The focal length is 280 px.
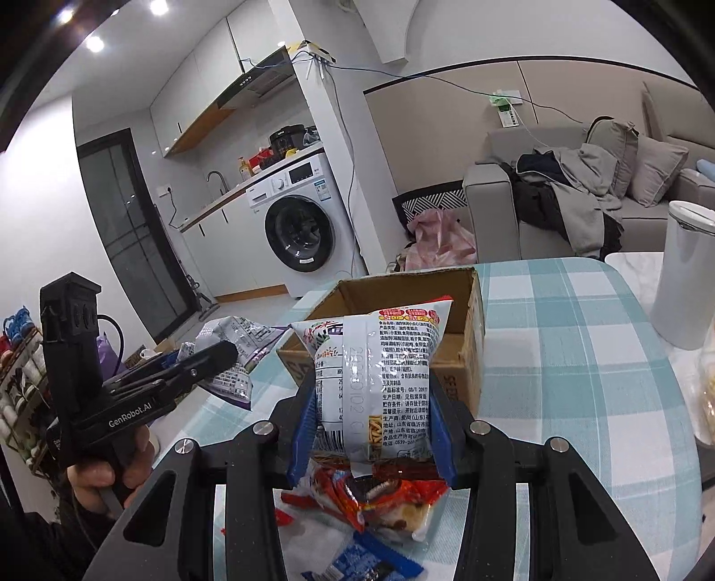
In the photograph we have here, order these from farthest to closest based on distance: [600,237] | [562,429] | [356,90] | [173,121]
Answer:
1. [173,121]
2. [356,90]
3. [600,237]
4. [562,429]

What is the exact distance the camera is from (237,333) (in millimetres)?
198

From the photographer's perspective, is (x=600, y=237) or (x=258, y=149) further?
(x=258, y=149)

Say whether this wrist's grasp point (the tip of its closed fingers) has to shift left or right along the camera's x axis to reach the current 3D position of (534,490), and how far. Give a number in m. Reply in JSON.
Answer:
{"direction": "right", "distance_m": 0.047}

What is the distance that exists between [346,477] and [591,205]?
116.4 centimetres

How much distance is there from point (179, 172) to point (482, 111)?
2.788 meters

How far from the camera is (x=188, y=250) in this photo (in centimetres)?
228.1

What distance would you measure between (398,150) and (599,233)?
1.379 m

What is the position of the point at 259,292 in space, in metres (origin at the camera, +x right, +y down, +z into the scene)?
(-0.953, -0.137, 2.222)

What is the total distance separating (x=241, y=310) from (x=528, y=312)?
2.262 metres

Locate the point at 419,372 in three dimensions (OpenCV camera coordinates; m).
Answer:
(0.018, 0.024, 0.098)

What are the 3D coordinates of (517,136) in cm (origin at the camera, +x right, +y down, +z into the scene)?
(85.3, -99.8, 118.7)

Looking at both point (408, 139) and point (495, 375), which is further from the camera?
point (408, 139)

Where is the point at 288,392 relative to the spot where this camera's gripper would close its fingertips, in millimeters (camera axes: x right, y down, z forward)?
(-123, 89, 255)

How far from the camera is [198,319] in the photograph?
2374 mm

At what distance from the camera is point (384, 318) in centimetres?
11.2

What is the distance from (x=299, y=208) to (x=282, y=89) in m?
1.203

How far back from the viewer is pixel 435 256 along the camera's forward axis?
156.0cm

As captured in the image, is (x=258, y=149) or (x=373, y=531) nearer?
(x=373, y=531)

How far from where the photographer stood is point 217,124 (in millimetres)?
1886

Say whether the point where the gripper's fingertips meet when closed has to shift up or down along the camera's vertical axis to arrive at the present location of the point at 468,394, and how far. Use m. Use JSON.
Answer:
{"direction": "down", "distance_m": 0.032}

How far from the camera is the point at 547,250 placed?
909 millimetres

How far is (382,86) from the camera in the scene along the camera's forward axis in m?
1.390

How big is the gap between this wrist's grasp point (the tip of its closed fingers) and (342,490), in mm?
111

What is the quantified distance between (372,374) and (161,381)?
5.55 inches

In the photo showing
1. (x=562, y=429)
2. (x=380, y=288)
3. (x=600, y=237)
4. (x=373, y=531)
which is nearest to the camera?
(x=373, y=531)

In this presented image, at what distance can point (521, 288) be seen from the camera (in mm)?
412
